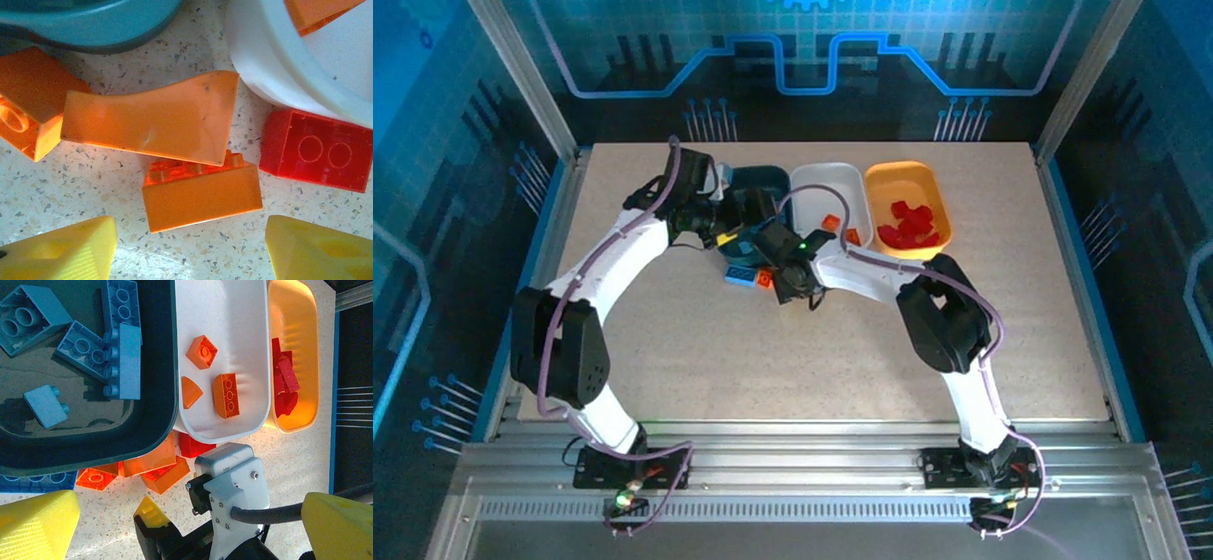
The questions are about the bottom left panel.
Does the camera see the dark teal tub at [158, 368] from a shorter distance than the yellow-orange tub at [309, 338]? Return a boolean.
True
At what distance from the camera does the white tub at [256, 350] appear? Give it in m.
It's about 0.324 m away.
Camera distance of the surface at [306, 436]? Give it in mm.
About 542 mm.
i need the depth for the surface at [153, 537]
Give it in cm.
Estimated at 18.1 cm.
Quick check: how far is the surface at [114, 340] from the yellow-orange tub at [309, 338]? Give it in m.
I get 0.376 m.
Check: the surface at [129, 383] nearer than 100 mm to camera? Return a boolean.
False
